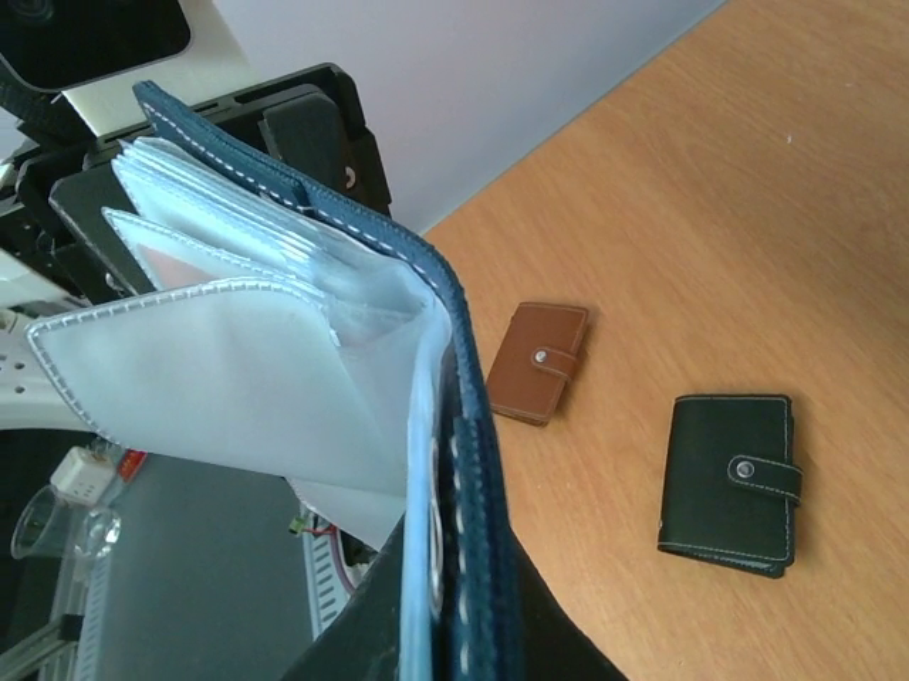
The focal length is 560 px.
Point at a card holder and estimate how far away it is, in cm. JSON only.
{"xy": [733, 481], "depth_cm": 34.1}
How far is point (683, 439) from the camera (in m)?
0.376
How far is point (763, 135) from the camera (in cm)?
47.0
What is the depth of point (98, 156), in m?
0.144
